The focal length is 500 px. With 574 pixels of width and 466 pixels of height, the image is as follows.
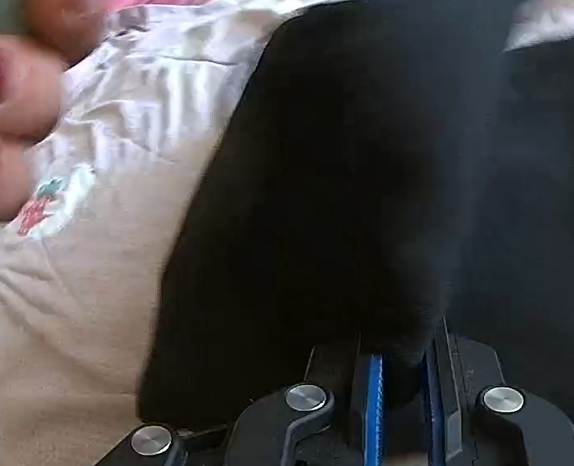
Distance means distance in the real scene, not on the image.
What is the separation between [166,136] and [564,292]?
0.33 metres

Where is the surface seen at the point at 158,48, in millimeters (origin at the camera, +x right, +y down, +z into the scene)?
(-169, -220, 577)

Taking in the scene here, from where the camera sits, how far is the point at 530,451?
6.0 cm

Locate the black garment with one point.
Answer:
[448,164]

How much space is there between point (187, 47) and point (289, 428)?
1.664ft

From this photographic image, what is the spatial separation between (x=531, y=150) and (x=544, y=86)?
0.161 feet

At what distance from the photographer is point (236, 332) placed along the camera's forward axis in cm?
16.0

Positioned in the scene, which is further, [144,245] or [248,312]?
[144,245]

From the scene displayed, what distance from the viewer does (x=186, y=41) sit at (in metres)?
0.52

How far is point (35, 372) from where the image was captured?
9.94 inches

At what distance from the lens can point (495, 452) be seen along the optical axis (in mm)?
66

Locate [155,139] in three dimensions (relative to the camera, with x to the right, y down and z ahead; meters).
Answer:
(-0.110, -0.073, 0.394)

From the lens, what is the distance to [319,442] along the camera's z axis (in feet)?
0.25

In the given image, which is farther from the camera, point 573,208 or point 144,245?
point 144,245

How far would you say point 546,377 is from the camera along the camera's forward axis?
121 millimetres

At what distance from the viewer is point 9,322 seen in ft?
0.99

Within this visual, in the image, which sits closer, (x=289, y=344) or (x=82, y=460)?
(x=289, y=344)

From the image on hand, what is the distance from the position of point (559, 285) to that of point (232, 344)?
106 millimetres
